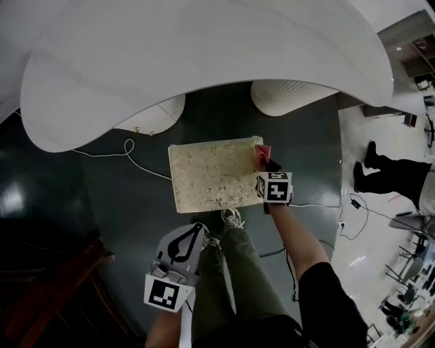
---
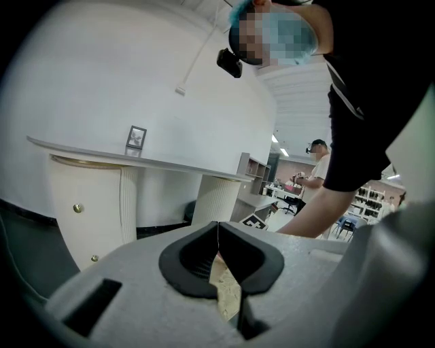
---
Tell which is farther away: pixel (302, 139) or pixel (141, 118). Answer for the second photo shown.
pixel (302, 139)
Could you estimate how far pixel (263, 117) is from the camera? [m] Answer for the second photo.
about 1.59 metres
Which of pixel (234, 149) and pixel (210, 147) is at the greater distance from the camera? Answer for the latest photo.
pixel (234, 149)
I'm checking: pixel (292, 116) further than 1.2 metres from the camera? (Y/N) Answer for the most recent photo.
Y
